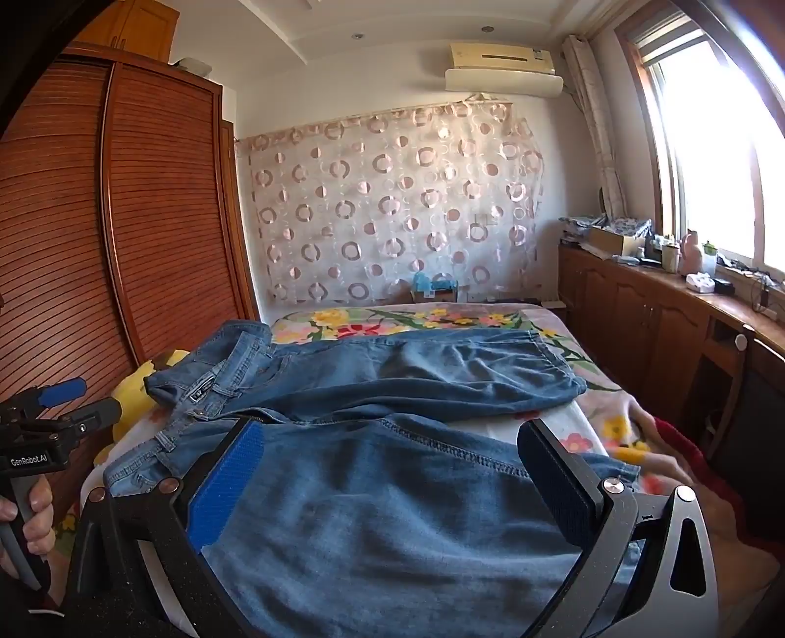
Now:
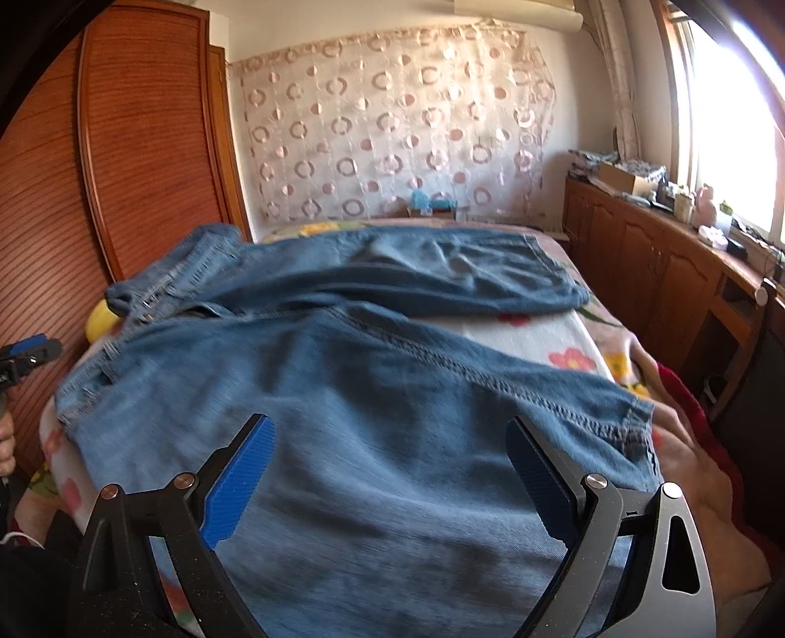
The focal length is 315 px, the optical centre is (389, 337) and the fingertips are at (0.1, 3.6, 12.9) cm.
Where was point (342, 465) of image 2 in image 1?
[415, 540]
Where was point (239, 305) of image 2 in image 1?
[292, 412]
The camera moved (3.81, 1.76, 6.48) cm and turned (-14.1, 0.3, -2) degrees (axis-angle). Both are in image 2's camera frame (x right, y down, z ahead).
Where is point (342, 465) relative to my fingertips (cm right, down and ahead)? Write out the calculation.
Same point in image 1: (415, 540)
Lens distortion: too large to triangulate
Depth by eye ≈ 14.6 cm
Right of the camera ≈ -2.3 cm
Down from the camera ≈ 6.3 cm
Offset = (right, down, depth) - fingertips = (-2.3, 6.3, 14.6) - (0.1, 3.6, 12.9) = (-2.4, 2.7, 1.7) cm
Between the fingers? no
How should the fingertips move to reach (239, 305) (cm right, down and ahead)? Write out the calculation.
Same point in image 1: (292, 412)
Lens distortion: too large to triangulate
Depth by eye ≈ 27.7 cm
Right of the camera ≈ -14.5 cm
Down from the camera ≈ -3.1 cm
Offset = (right, down, depth) - fingertips = (-14.5, -3.1, 27.7) - (0.1, 3.6, 12.9) = (-14.6, -6.7, 14.8) cm
Between the fingers? no
